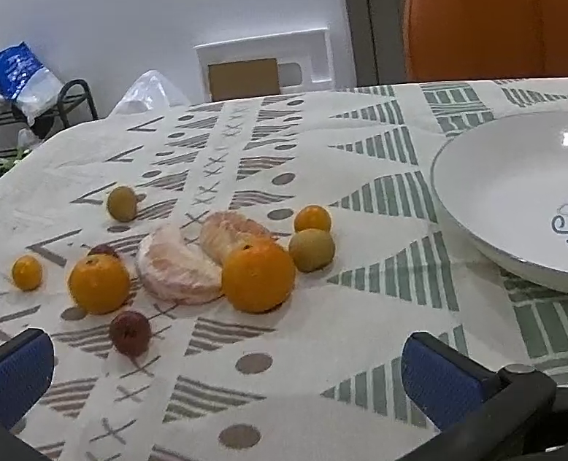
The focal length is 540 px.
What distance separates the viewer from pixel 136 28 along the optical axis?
1.795m

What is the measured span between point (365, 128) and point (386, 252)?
19.4 centimetres

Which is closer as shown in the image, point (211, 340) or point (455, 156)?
point (211, 340)

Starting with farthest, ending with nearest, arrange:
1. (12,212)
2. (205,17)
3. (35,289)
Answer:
(205,17), (12,212), (35,289)

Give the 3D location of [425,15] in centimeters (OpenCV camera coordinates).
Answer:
(20.6, -30.0, 71.2)

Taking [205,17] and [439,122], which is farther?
[205,17]

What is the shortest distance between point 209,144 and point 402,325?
0.309 meters

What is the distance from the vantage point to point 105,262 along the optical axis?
0.324 meters

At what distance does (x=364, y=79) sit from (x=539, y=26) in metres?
1.048

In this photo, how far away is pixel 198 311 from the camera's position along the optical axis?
12.47 inches

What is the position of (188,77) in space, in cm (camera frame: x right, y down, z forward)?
(-33.4, -54.5, 187.0)

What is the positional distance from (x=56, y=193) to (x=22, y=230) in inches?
2.70

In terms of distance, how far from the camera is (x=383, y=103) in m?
0.546

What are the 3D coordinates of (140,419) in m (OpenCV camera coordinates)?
(-0.068, 0.093, 0.249)

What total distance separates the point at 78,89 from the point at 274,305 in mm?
1897

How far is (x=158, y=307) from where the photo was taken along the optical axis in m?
0.325

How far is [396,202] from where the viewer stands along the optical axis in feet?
1.225

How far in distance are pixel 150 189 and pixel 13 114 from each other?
178.1 cm

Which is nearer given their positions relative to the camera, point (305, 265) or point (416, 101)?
point (305, 265)

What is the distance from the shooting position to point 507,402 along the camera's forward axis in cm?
8.0

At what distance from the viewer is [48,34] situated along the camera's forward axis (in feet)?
6.069

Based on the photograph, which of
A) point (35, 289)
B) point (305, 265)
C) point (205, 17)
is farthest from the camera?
point (205, 17)

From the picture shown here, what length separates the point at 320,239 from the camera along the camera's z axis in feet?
1.074
